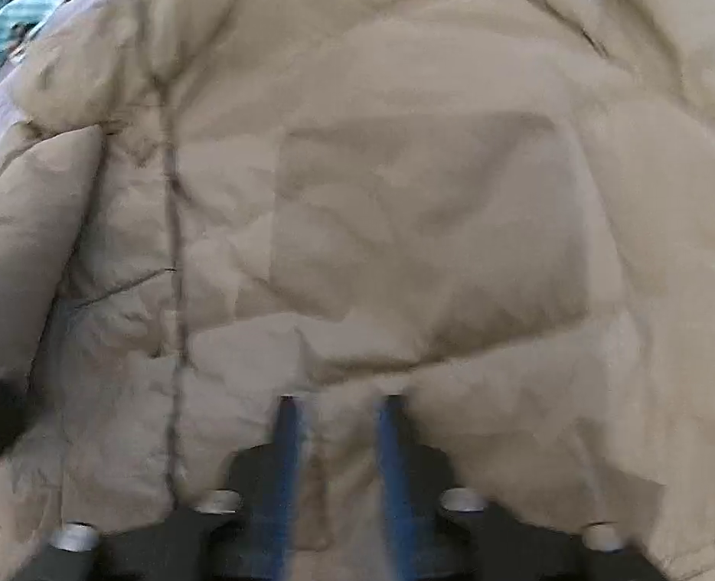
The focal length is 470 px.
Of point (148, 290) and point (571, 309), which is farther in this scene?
point (148, 290)

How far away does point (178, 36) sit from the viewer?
7.46 inches

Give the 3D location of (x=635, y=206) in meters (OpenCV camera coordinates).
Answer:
(0.073, -0.022, 0.107)

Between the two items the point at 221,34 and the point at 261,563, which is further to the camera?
the point at 221,34

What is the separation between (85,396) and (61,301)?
0.168ft

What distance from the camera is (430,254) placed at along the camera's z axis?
0.13m

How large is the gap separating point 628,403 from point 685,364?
0.058 ft

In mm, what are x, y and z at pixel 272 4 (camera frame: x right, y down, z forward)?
(-36, -123, 174)

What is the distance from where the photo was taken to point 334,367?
0.14 metres

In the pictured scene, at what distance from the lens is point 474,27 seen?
136 millimetres

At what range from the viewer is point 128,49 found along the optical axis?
19.7 cm

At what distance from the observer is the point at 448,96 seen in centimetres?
13.8

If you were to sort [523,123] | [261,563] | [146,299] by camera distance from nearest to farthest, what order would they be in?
1. [261,563]
2. [523,123]
3. [146,299]

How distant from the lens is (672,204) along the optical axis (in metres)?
0.10

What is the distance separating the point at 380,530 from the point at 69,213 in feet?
0.63

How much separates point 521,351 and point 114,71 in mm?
229

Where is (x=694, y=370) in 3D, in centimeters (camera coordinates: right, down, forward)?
(8.3, 1.9, 9.3)

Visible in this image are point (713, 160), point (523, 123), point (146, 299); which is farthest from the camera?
point (146, 299)

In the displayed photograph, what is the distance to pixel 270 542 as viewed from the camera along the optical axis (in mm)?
73

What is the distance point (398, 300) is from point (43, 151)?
7.74 inches

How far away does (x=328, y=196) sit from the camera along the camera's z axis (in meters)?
0.16

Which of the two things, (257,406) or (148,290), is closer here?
(257,406)

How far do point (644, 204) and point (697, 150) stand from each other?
0.079 ft
